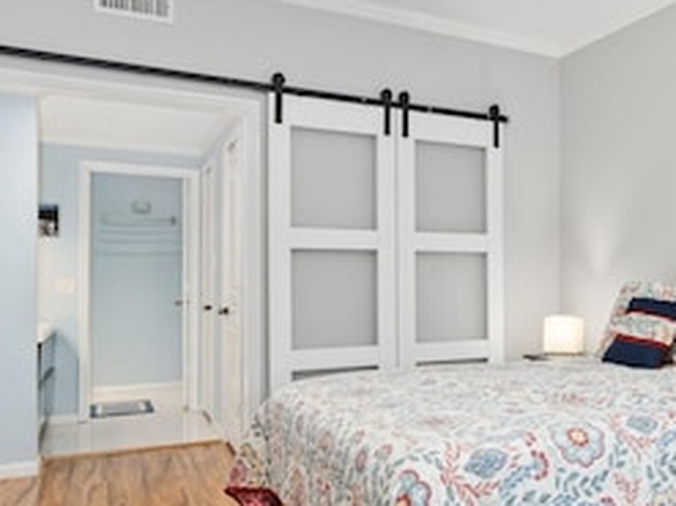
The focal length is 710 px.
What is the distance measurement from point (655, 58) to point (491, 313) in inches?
69.9

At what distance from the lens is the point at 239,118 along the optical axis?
4.04 metres

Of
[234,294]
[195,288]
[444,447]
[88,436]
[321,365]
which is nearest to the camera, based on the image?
[444,447]

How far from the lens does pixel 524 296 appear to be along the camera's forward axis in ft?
14.4

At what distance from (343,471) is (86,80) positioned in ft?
8.19

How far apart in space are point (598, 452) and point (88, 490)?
3176 mm

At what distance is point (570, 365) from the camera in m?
3.03

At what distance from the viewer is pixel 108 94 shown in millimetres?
3829

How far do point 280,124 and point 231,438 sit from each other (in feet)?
6.94

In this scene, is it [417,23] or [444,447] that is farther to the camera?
[417,23]

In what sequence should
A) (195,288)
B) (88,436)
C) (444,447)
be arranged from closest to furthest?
(444,447)
(88,436)
(195,288)

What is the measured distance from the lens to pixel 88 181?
668 cm

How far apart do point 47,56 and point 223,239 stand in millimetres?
1743

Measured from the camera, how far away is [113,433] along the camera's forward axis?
18.7ft

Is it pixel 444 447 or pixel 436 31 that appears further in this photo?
pixel 436 31

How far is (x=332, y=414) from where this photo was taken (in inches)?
88.5

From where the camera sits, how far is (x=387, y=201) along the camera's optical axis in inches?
162

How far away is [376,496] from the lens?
1.72m

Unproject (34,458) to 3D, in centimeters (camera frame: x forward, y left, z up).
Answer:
(461, 164, -119)

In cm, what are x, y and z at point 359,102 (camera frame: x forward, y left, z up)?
(410, -17, 84)

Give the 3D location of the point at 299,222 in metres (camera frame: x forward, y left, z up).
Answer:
(4.02, 0.16, 0.16)

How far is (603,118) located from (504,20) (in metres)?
0.83

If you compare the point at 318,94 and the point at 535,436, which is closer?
the point at 535,436
